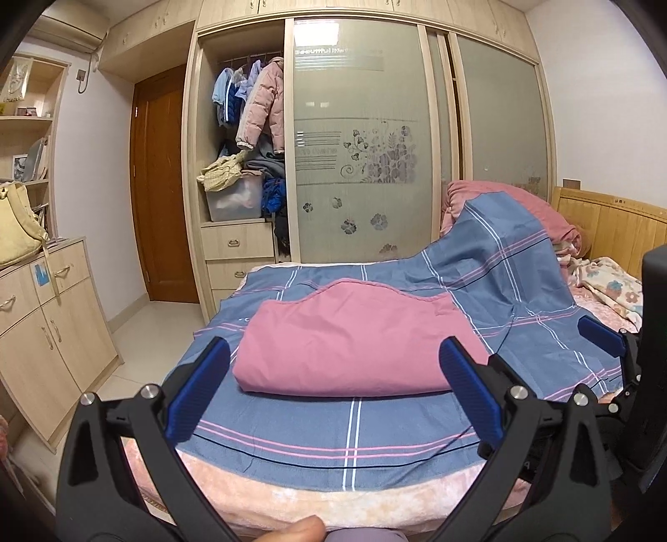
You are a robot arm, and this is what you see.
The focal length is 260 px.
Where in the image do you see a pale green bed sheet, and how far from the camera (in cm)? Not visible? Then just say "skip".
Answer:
skip
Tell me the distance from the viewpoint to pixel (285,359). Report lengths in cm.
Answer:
45.1 centimetres.
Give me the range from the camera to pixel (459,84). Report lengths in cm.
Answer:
109.8 centimetres.
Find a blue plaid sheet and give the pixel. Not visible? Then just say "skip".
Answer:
(354,434)
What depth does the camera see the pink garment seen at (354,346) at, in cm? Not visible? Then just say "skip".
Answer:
47.2 centimetres.
